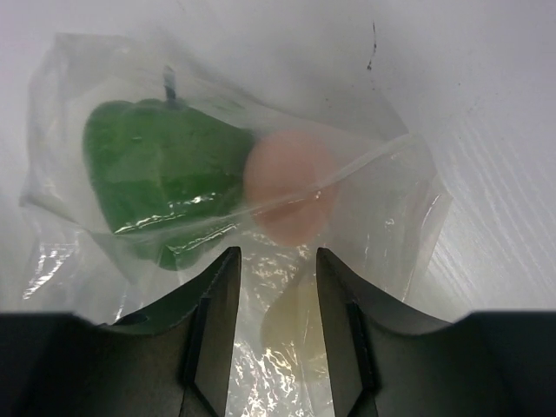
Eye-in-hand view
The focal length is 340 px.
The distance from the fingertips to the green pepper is 71 mm.
